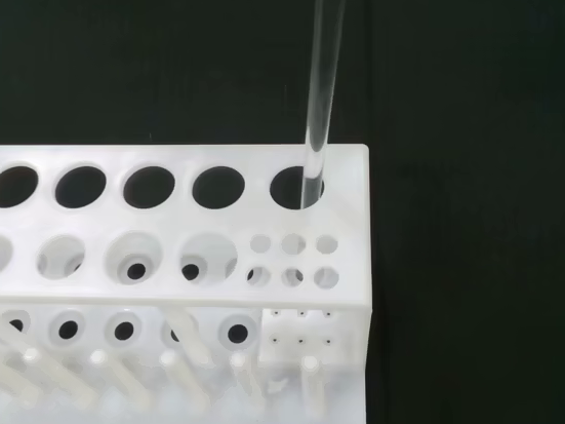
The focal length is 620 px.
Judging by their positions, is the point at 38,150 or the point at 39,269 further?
the point at 38,150

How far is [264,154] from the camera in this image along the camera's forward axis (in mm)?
255

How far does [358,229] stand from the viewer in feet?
0.769

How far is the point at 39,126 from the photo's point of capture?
15.13 inches

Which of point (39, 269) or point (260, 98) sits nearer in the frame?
point (39, 269)

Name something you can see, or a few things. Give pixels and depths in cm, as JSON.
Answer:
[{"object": "rack", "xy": [151, 291], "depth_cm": 22.7}, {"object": "rod", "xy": [324, 76], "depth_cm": 19.6}]

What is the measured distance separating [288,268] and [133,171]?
79mm

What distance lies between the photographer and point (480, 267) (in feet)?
1.045

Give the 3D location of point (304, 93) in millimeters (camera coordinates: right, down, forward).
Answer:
(13, -73, 384)

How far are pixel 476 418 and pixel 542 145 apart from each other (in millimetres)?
158

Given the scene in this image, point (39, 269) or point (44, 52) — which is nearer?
point (39, 269)

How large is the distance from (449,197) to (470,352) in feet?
0.280

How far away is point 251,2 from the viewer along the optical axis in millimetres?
428

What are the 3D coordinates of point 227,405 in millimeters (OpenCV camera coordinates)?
(-25, 88, 287)

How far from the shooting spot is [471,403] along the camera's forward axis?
11.23 inches

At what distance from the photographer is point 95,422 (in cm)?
28.8

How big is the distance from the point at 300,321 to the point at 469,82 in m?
0.187

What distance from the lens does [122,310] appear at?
1.029ft
